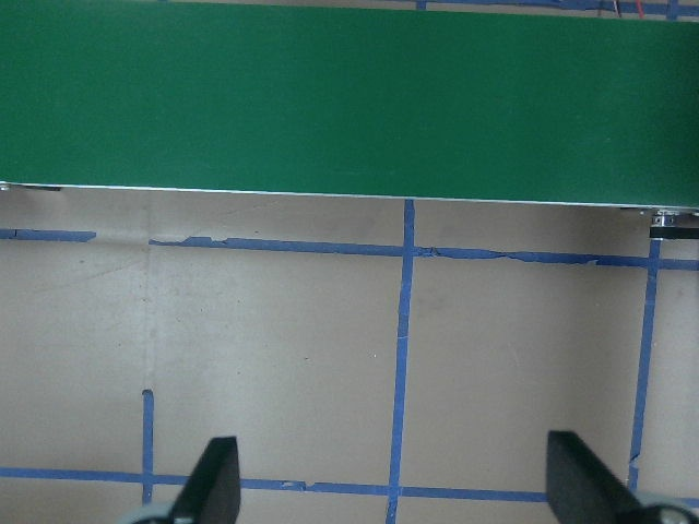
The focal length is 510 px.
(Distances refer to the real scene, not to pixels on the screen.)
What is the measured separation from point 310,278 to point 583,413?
0.300m

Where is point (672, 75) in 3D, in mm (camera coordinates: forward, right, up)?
(408, 259, 151)

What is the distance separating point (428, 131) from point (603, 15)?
22.2cm

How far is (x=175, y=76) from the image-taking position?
40.9 centimetres

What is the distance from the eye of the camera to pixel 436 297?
1.617 feet

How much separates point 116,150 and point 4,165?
92 millimetres

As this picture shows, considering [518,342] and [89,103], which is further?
[518,342]

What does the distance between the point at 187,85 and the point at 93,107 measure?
0.078 meters

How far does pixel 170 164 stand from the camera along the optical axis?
412 millimetres

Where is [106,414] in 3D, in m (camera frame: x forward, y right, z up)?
(0.502, -0.243, -0.151)

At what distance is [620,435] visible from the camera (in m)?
0.502

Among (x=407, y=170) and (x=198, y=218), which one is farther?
(x=198, y=218)

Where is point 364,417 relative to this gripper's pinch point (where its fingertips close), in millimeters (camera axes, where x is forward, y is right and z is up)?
(342, 1, -96)

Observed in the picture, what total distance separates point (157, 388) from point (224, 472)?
408mm

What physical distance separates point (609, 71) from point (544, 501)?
0.406m

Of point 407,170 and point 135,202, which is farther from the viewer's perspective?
point 135,202

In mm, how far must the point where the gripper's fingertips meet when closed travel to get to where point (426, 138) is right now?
301

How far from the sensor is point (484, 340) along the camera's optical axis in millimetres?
496

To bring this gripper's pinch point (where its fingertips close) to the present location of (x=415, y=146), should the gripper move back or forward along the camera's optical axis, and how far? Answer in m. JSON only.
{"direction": "forward", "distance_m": 0.251}

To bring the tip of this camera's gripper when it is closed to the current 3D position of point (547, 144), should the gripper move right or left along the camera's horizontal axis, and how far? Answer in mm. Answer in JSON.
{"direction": "right", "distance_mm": 147}

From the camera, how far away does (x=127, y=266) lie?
0.492 m

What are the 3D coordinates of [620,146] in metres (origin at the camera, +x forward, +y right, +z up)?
(0.411, 0.218, 0.094)

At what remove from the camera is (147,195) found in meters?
0.487

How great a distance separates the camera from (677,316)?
0.494 metres

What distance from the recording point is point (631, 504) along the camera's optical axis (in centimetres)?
11.1
